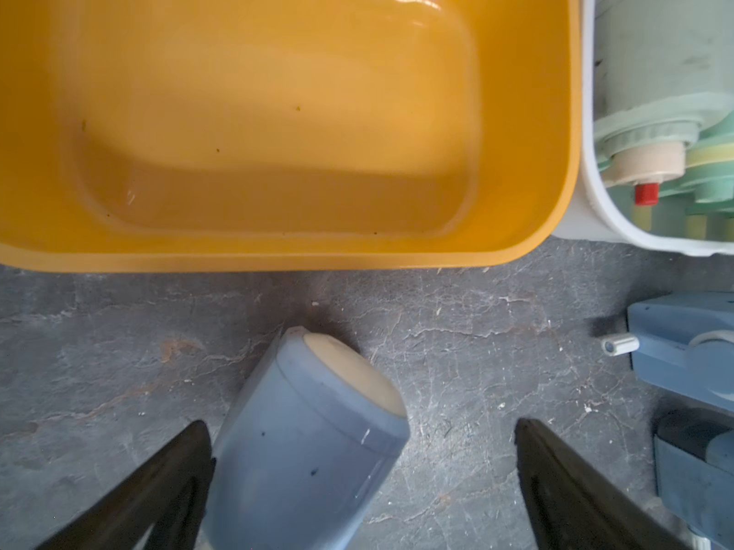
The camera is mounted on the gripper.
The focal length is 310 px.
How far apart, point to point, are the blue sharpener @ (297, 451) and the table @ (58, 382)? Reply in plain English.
As the crow flies, the blue sharpener @ (297, 451) to the table @ (58, 382) is 0.141 metres.
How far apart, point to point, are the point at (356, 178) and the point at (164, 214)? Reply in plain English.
As the crow flies, the point at (356, 178) to the point at (164, 214) is 0.102 metres.
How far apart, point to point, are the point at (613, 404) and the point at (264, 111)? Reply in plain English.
As the crow flies, the point at (613, 404) to the point at (264, 111) is 0.299 metres.
